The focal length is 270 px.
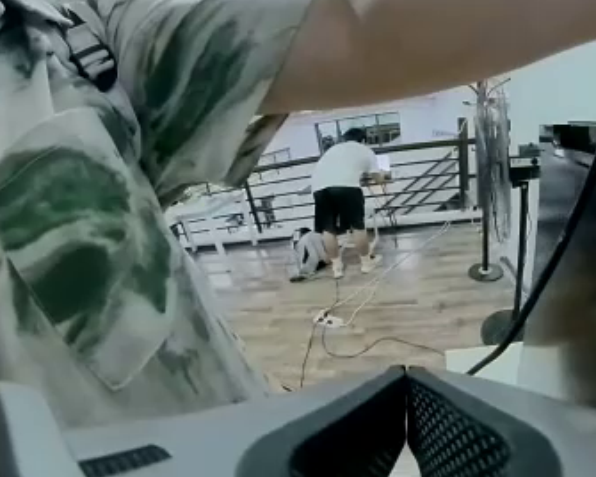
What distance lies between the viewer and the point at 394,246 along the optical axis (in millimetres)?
2780

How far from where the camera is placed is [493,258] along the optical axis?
6.291 ft

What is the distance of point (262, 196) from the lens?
12.985 ft

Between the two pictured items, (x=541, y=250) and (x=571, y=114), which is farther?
(x=571, y=114)

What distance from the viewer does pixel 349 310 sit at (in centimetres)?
204.0

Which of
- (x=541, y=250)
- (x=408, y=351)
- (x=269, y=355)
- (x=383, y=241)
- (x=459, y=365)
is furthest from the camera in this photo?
(x=383, y=241)

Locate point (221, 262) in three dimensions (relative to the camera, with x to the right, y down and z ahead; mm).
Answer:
(-1039, 316, 3851)

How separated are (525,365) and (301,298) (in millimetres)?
2225

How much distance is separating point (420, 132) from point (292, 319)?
8.530 ft

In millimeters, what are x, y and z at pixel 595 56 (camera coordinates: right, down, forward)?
(944, -691, 439)

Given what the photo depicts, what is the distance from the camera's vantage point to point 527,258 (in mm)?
1314

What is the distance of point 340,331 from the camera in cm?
185.8

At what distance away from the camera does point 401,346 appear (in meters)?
1.52

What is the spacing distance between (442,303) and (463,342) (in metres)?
0.42

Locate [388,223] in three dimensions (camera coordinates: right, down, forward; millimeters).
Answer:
(1098, -194, 3205)

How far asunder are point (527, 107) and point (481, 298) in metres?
1.35

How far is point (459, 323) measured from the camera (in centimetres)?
147.9

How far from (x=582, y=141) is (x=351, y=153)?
2.37 metres

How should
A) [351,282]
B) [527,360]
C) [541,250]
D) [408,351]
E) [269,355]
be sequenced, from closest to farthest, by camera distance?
[541,250]
[527,360]
[408,351]
[269,355]
[351,282]

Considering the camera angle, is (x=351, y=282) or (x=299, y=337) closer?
(x=299, y=337)

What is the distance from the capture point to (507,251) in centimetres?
174.3

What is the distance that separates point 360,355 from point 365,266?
1.07 meters

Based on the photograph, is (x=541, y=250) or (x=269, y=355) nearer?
(x=541, y=250)
